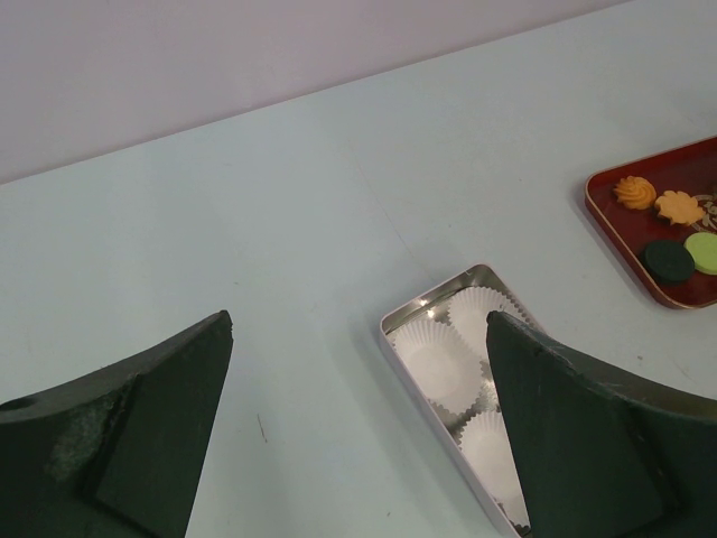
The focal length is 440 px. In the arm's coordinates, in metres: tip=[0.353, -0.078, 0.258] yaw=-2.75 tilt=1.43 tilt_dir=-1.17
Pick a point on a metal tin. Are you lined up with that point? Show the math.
Metal tin: pixel (429, 305)
Spot straight below the gripper: (378, 448)
Offset right in the picture ≈ 0.048 m
Offset up in the picture ≈ 0.114 m
Picture right, in the arm's axes = (cos(yaw), sin(yaw)) = (cos(-2.75), sin(-2.75)) = (-0.924, -0.382)
Picture up, in the arm's axes = (-sin(yaw), cos(yaw)) = (0.382, -0.924)
Move = offset right * picture right + offset up * picture up = 0.048 * (-0.924, -0.382) + 0.114 * (0.382, -0.924) = (-0.001, -0.124) m
New position = tip + move = (0.353, -0.078) + (-0.001, -0.124) = (0.352, -0.202) m
Distance to move = sqrt((-0.001)^2 + (-0.124)^2) = 0.124 m
Lined up (within 0.02 m)? 0.124 >= 0.02, so no
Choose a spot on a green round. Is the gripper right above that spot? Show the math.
Green round: pixel (700, 246)
Spot straight below the gripper: (378, 448)
Offset right in the picture ≈ 0.317 m
Offset up in the picture ≈ 0.178 m
Picture right, in the arm's axes = (cos(yaw), sin(yaw)) = (cos(-2.75), sin(-2.75)) = (-0.924, -0.382)
Picture up, in the arm's axes = (-sin(yaw), cos(yaw)) = (0.382, -0.924)
Move = offset right * picture right + offset up * picture up = 0.317 * (-0.924, -0.382) + 0.178 * (0.382, -0.924) = (-0.225, -0.286) m
New position = tip + move = (0.353, -0.078) + (-0.225, -0.286) = (0.128, -0.364) m
Distance to move = sqrt((-0.225)^2 + (-0.286)^2) = 0.364 m
Lined up (within 0.02 m)? 0.364 >= 0.02, so no
